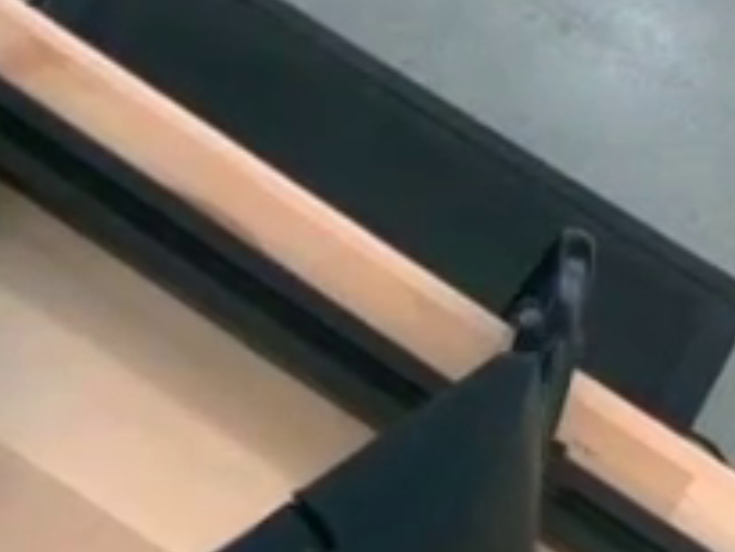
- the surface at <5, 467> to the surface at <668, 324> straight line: 45.3 centimeters
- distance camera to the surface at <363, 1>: 126.8 centimeters
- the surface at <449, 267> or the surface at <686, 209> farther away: the surface at <686, 209>
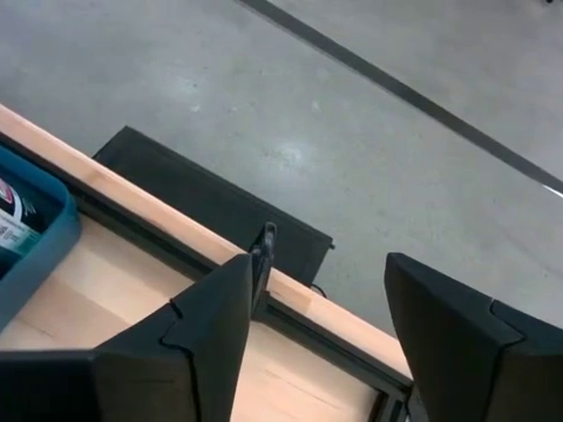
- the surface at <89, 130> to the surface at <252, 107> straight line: 53.5 centimeters
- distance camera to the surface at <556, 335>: 6.0 centimeters
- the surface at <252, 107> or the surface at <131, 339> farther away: the surface at <252, 107>
